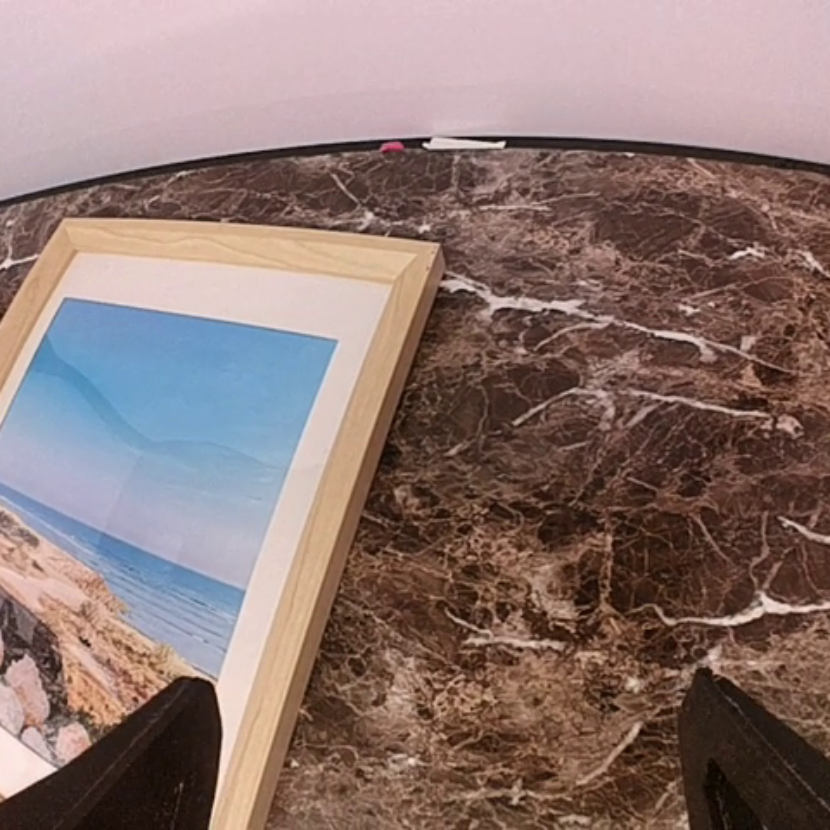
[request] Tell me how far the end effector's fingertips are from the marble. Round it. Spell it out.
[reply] twenty-four centimetres
